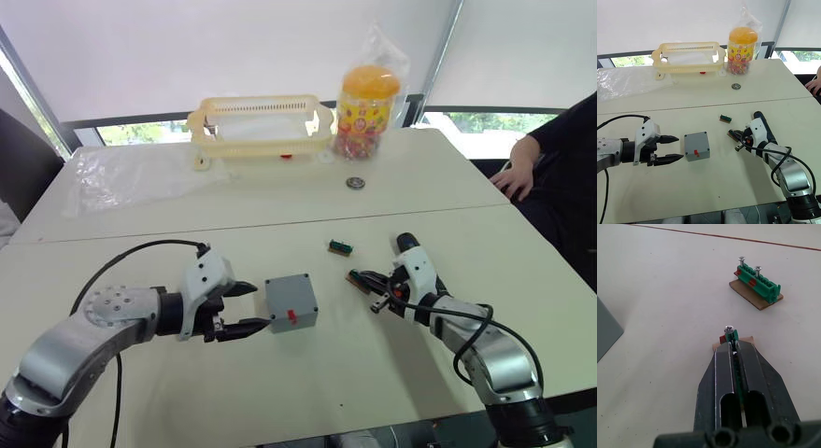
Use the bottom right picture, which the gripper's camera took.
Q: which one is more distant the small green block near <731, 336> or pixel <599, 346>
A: pixel <599, 346>
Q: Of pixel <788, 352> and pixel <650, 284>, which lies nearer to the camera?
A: pixel <788, 352>
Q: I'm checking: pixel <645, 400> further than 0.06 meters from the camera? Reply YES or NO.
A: YES
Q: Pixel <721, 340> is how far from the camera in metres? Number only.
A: 0.116
